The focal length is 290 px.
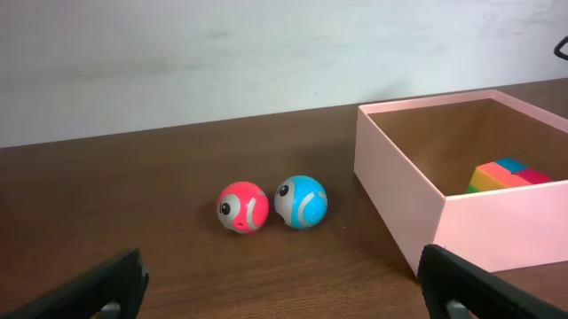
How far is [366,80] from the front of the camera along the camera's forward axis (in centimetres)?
61.4

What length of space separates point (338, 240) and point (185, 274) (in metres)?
0.165

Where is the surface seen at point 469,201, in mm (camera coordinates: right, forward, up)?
(137, 214, -31)

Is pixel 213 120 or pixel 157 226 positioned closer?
pixel 157 226

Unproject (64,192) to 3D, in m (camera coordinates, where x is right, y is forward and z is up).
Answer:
(-0.338, 0.436, -0.050)

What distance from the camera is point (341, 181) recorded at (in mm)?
406

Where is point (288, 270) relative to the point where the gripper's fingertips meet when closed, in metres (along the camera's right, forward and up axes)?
(0.005, 0.194, -0.077)

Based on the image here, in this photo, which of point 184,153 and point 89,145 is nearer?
point 184,153

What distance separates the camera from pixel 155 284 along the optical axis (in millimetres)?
286

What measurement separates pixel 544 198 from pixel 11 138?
849mm

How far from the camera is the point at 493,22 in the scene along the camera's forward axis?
0.583m

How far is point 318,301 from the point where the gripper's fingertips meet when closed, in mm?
191

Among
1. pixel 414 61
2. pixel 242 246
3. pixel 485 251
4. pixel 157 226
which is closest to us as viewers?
pixel 485 251

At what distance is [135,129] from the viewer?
0.610 metres

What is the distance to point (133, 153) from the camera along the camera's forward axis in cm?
52.4

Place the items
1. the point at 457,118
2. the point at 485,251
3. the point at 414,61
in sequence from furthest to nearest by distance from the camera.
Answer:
the point at 414,61
the point at 457,118
the point at 485,251

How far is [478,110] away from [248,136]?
0.368 m

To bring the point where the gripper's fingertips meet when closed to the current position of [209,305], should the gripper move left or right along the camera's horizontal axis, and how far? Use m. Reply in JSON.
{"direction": "left", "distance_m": 0.069}

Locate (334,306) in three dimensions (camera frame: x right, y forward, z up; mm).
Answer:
(43, 254, -129)

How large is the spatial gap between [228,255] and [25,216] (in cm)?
30.9

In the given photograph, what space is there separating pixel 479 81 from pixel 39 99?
0.925 metres

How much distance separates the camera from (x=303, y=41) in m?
0.557

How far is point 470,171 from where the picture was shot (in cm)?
39.9

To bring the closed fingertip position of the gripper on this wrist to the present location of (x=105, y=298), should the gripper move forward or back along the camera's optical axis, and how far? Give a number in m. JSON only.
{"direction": "back", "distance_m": 0.020}

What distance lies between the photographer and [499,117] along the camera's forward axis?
0.368 metres

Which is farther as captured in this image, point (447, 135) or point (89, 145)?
point (89, 145)

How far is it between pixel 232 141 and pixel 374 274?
0.349 meters
